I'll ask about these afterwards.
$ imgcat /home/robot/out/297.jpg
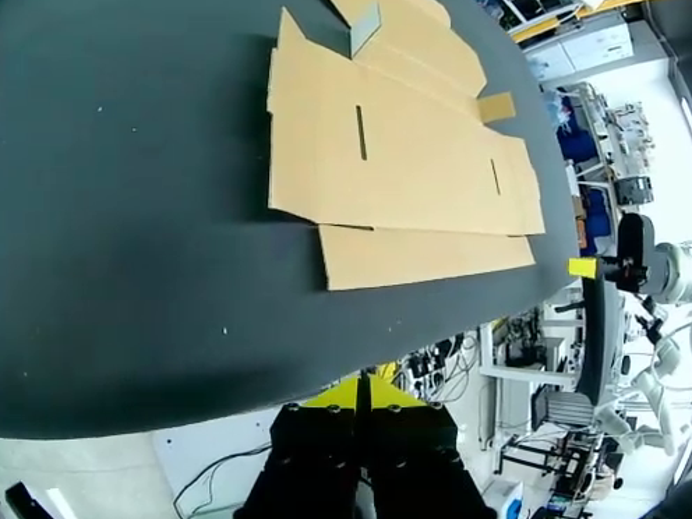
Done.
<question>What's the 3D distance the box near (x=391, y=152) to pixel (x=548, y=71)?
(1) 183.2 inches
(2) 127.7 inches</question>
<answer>(1)</answer>
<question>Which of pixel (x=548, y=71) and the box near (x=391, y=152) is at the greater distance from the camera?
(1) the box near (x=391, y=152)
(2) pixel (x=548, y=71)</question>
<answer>(2)</answer>
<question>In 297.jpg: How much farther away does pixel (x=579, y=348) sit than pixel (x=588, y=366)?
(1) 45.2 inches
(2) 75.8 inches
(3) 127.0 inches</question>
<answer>(2)</answer>
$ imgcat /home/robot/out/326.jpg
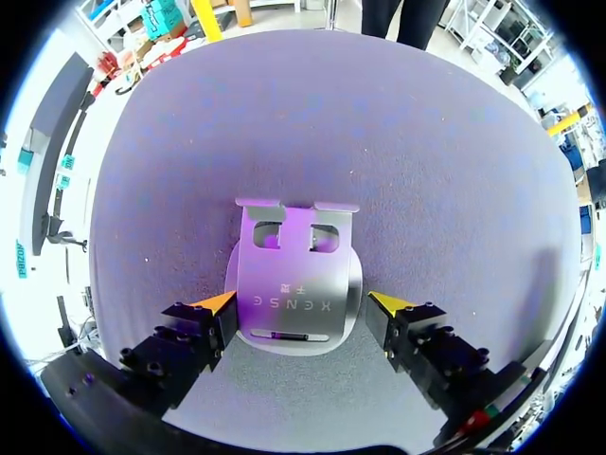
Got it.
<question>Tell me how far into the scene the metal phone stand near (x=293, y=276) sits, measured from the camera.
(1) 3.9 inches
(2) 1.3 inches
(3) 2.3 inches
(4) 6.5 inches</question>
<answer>(1)</answer>
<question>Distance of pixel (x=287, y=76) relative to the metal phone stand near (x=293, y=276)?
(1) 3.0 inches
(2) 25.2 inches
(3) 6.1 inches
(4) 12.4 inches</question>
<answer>(3)</answer>
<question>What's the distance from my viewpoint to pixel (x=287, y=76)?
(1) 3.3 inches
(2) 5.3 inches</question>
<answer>(2)</answer>
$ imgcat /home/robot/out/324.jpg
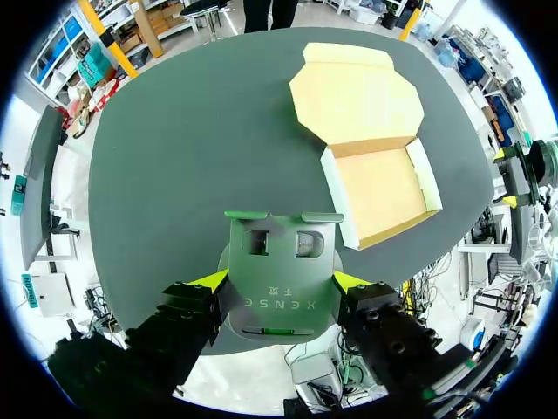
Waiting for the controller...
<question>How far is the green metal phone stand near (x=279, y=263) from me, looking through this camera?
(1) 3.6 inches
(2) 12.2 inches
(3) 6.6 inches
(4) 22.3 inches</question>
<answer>(1)</answer>
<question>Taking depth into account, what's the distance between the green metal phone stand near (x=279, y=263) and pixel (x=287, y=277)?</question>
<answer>0.3 inches</answer>
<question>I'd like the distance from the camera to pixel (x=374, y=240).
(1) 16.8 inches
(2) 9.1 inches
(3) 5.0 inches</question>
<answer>(2)</answer>
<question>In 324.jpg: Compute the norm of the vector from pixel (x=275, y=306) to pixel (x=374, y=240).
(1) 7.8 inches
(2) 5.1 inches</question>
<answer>(1)</answer>
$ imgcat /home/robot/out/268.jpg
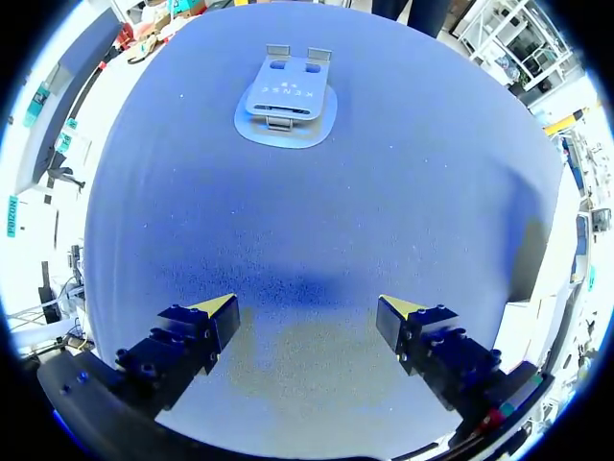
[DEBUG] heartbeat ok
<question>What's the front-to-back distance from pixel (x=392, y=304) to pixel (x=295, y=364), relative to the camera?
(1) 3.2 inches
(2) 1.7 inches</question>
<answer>(2)</answer>
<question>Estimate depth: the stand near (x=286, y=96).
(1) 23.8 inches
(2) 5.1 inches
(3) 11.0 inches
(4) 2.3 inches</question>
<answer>(2)</answer>
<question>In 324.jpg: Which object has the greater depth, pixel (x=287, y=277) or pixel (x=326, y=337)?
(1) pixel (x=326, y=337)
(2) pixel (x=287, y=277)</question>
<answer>(1)</answer>
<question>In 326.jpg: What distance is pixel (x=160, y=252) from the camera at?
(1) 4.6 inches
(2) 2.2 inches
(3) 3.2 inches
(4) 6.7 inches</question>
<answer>(1)</answer>
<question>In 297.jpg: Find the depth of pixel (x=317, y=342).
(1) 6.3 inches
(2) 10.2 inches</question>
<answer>(1)</answer>
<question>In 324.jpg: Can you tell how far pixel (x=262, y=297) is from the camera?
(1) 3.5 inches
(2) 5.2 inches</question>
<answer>(1)</answer>
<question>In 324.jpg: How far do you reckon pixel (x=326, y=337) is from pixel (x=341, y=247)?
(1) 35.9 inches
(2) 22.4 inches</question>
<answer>(1)</answer>
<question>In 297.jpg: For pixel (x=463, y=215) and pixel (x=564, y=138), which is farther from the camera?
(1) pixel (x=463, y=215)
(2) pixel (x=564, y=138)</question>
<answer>(2)</answer>
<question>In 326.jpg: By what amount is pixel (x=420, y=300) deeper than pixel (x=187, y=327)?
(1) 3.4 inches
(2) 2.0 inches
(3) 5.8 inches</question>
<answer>(2)</answer>
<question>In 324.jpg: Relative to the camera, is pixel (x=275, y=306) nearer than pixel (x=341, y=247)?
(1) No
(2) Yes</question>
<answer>(2)</answer>
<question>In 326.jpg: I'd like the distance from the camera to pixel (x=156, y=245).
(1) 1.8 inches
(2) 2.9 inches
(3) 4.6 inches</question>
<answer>(3)</answer>
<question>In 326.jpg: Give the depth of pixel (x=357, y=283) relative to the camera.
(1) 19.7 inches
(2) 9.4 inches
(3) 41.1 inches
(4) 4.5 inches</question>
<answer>(4)</answer>
